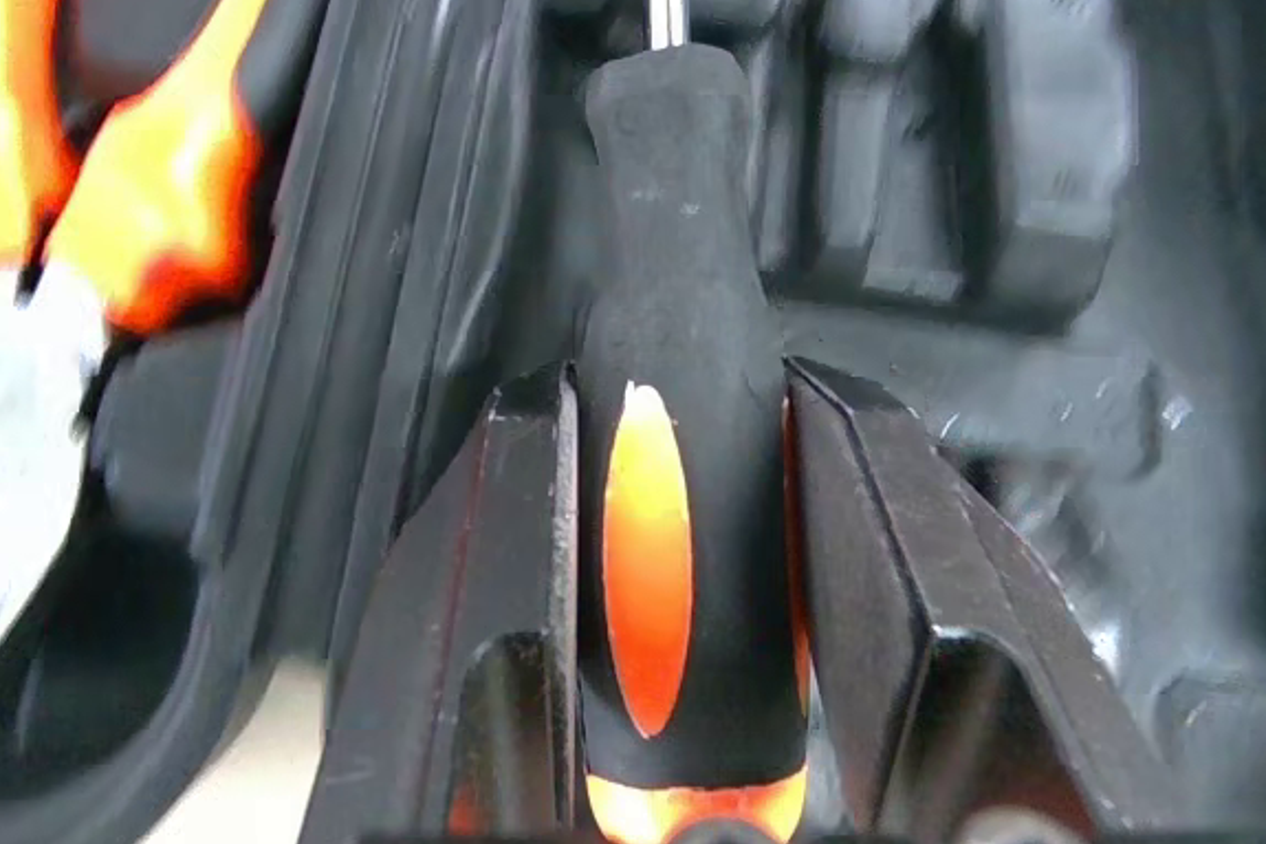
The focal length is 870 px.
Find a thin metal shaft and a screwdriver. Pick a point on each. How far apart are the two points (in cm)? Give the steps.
Thin metal shaft: pixel (668, 23), depth ≈ 10.1 cm
Screwdriver: pixel (692, 673), depth ≈ 7.9 cm
Gap across the image ≈ 6.8 cm
Depth gap = 10.1 - 7.9 = 2.2 cm
Total distance = sqrt(gap across the image^2 + depth gap^2) = sqrt(6.8^2 + 2.2^2) = 7.1 cm
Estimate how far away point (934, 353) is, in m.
0.115
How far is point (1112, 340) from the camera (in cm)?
11.8
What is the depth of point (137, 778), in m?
0.087
